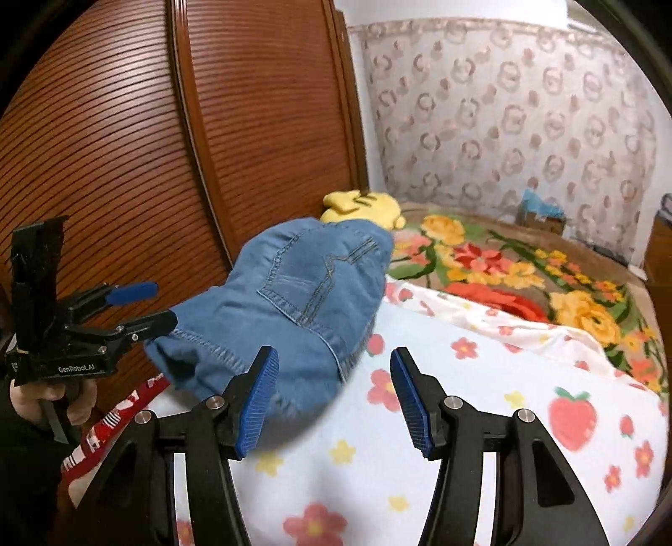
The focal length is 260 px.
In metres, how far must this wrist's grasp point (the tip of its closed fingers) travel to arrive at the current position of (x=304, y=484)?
0.18

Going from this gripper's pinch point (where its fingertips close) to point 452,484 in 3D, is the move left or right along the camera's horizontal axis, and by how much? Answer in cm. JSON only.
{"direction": "right", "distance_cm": 2.9}

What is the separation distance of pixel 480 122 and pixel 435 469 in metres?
1.84

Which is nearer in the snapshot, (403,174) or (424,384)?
(424,384)

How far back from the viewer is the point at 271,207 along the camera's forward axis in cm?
68.7

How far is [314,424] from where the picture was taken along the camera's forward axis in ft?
0.91

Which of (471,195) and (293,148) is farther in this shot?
(471,195)

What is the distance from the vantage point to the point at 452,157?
59.55 inches

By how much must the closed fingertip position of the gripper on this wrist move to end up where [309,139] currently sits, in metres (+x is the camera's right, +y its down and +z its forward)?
(-0.068, -0.498, 0.577)

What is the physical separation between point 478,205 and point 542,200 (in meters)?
0.47

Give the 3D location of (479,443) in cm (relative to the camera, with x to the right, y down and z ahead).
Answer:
(4.3, 4.3, 6.4)

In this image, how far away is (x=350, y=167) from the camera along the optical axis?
2.927ft

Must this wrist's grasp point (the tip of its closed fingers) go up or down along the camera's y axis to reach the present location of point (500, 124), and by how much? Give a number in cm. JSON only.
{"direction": "up", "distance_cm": 109.6}

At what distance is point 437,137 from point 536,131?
68.7cm

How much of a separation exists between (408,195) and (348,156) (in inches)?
45.82

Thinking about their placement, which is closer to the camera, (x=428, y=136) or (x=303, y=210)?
(x=303, y=210)

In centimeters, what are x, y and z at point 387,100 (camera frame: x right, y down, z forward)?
(39.0, -140.1, 154.8)

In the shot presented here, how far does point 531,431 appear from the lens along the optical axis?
0.06 metres

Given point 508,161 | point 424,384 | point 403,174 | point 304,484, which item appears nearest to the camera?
point 424,384

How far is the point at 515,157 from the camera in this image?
1.24 metres

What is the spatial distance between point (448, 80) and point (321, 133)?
4.175 ft

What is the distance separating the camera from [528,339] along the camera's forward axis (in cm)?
45.3

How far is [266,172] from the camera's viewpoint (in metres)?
0.64

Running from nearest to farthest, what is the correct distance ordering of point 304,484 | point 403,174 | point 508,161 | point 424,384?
point 424,384 < point 304,484 < point 508,161 < point 403,174

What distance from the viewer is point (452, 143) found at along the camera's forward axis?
4.783ft

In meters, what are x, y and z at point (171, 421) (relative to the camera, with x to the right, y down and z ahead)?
(-0.057, 0.044, 0.076)

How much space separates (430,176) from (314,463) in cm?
189.5
